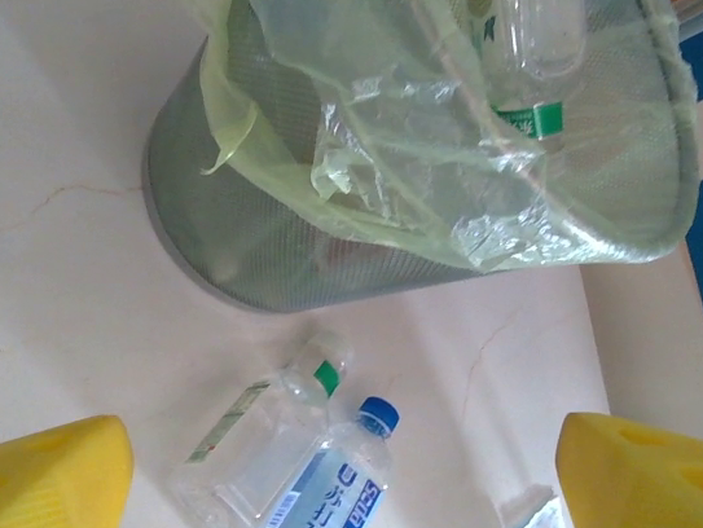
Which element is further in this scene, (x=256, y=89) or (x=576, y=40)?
(x=576, y=40)

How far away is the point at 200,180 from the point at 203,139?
0.03 metres

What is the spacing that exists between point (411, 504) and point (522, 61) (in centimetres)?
37.9

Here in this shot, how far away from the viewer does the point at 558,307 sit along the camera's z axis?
707mm

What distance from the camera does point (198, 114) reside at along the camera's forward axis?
273 mm

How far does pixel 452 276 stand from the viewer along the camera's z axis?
0.27 metres

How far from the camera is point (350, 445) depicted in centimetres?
38.0

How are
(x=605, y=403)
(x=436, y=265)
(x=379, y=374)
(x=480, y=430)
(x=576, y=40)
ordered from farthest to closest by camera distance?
(x=605, y=403) > (x=480, y=430) > (x=379, y=374) > (x=576, y=40) > (x=436, y=265)

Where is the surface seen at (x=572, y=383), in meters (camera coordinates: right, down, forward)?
(0.292, 0.158, 0.683)

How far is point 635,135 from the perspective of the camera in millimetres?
316

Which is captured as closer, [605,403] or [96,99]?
[96,99]

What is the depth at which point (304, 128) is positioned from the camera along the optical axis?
0.691 feet

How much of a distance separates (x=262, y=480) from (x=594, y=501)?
0.27 m

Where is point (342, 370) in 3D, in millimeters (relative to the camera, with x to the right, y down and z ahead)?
(-7, 84, 405)

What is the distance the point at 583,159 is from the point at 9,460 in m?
0.34

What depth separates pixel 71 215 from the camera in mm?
335

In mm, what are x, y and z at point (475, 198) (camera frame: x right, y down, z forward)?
(40, -21, 165)

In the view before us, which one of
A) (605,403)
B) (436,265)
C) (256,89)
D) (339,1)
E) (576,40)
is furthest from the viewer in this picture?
(605,403)

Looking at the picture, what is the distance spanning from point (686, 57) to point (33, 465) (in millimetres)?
912

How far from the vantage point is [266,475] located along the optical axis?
319mm

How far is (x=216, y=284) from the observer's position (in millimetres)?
362

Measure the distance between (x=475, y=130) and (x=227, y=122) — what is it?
0.413ft

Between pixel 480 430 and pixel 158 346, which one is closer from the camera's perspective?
pixel 158 346
